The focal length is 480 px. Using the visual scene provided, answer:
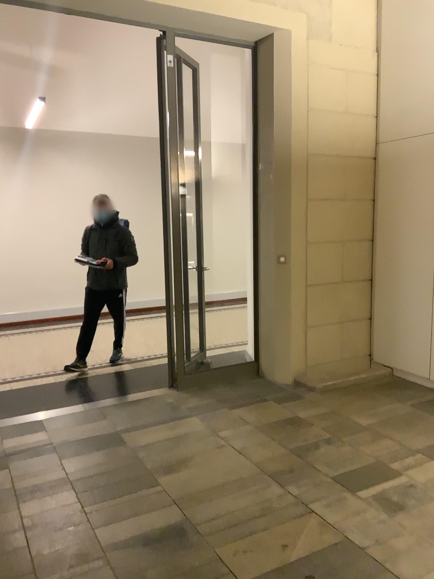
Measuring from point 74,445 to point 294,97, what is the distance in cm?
333

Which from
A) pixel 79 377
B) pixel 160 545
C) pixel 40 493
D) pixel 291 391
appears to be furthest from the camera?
pixel 79 377

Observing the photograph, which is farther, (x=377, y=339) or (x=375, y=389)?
(x=377, y=339)

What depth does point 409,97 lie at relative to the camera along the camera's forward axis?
4.25 metres

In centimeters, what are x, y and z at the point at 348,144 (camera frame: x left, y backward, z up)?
(-125, -456, 131)

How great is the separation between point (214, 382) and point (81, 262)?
1.79 m

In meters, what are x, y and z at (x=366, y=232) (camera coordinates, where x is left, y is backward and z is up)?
(-1.49, -4.79, 0.50)

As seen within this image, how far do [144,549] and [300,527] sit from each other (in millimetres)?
771

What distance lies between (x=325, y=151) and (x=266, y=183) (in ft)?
2.03

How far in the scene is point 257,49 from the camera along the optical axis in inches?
171

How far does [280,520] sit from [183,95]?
3842 mm

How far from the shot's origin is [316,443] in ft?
10.8

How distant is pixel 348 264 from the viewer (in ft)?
15.5

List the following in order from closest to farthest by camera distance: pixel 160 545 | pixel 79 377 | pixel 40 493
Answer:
pixel 160 545 → pixel 40 493 → pixel 79 377

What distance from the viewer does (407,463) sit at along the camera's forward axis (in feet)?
9.80

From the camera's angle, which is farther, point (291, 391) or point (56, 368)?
point (56, 368)

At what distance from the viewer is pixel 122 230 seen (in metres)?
4.96

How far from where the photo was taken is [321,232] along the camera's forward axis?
4.52m

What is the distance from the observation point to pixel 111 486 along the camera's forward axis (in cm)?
280

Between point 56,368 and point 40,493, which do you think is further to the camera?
point 56,368

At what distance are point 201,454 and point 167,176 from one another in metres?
2.35

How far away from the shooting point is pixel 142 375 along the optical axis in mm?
4727

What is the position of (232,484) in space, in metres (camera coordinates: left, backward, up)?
(-0.10, -2.81, -1.17)
